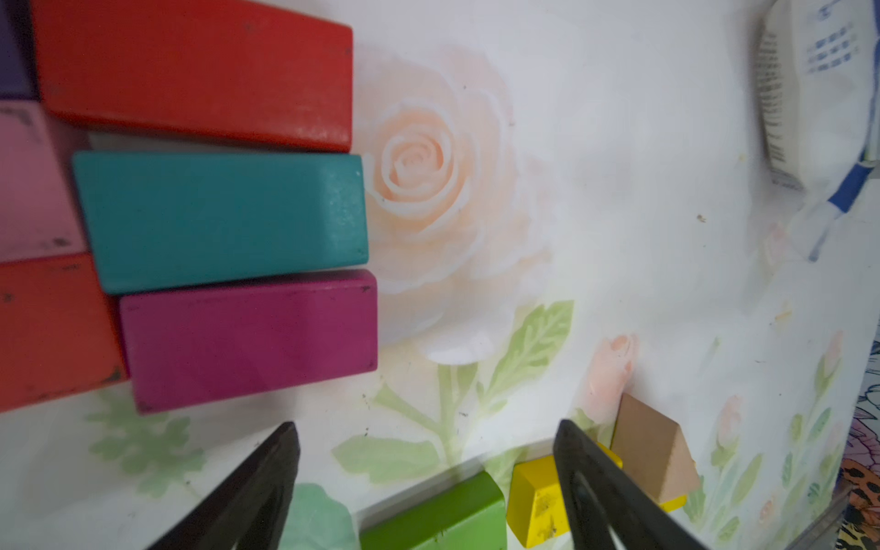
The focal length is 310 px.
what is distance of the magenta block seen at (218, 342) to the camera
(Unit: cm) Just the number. 8.0
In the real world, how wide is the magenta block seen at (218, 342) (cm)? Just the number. 2.9
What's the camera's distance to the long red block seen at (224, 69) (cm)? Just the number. 7.3
